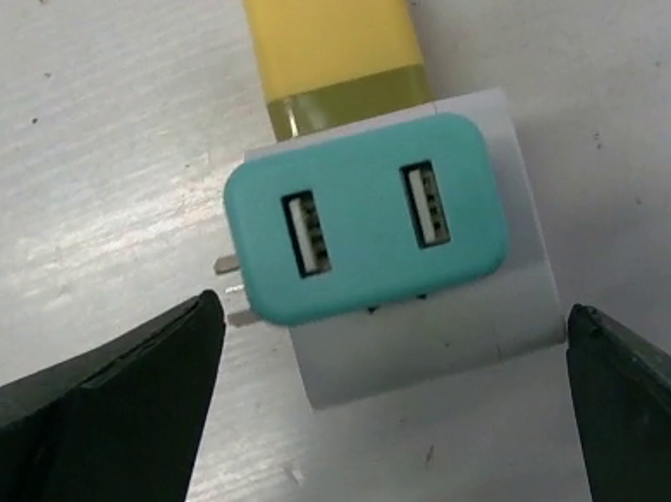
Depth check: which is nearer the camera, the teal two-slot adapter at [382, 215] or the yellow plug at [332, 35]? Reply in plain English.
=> the teal two-slot adapter
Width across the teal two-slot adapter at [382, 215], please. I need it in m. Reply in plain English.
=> Looks like 0.026 m.
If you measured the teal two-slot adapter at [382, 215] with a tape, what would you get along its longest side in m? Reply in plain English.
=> Roughly 0.040 m at its longest.
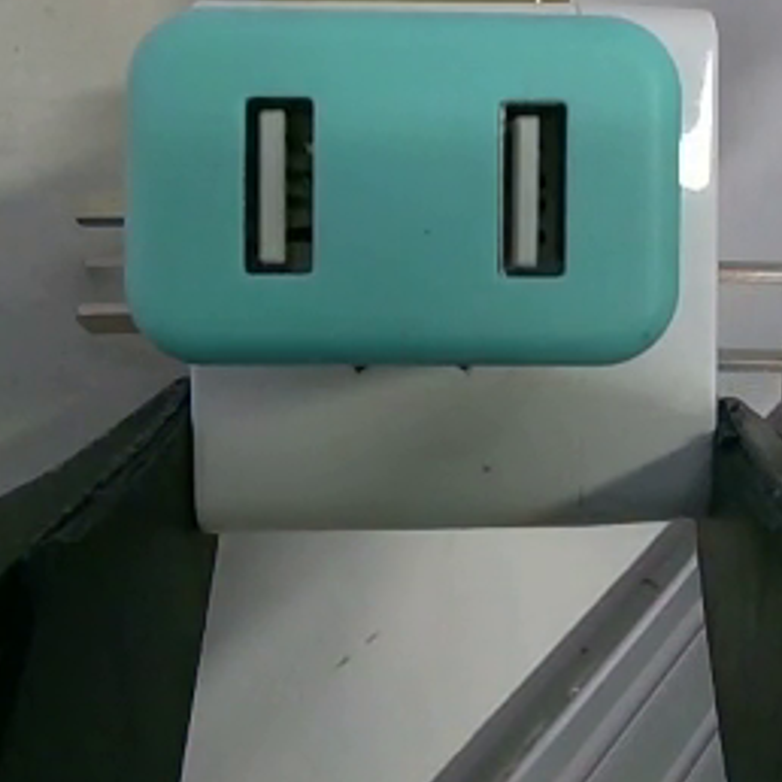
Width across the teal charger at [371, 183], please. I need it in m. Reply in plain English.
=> Looks like 0.031 m.
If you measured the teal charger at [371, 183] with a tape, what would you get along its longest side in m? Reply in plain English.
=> Roughly 0.049 m at its longest.
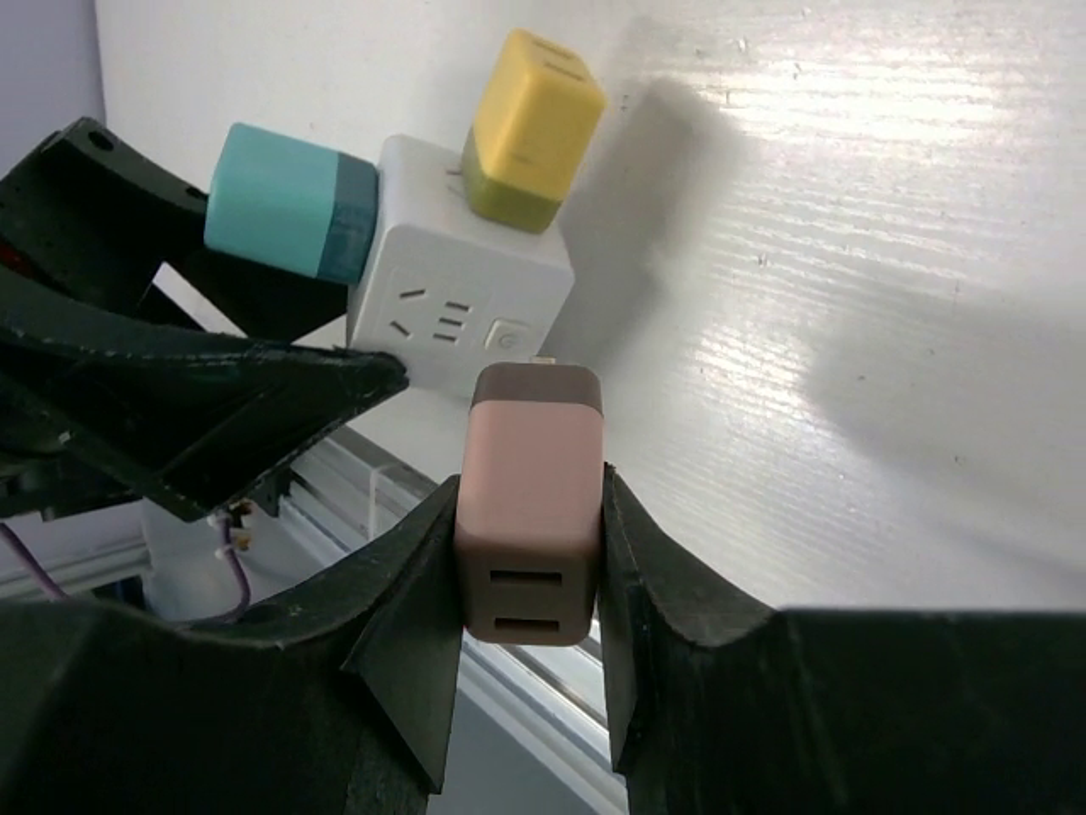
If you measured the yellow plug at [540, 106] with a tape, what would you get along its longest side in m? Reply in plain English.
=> Roughly 0.052 m at its longest.
